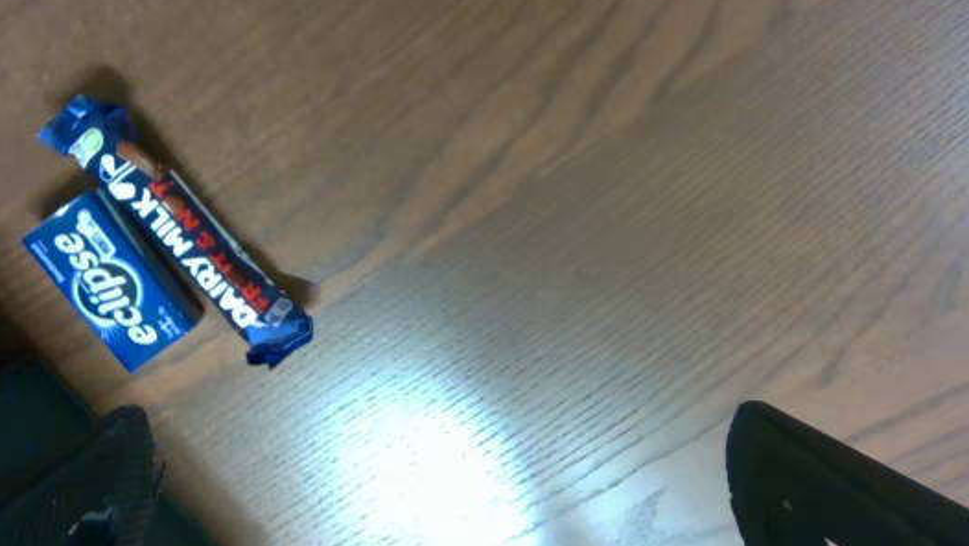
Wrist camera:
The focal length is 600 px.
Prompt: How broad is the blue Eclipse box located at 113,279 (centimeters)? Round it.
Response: 4 centimeters

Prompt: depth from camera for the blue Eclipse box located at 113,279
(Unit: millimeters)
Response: 267 millimeters

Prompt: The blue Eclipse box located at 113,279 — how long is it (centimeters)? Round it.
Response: 7 centimeters

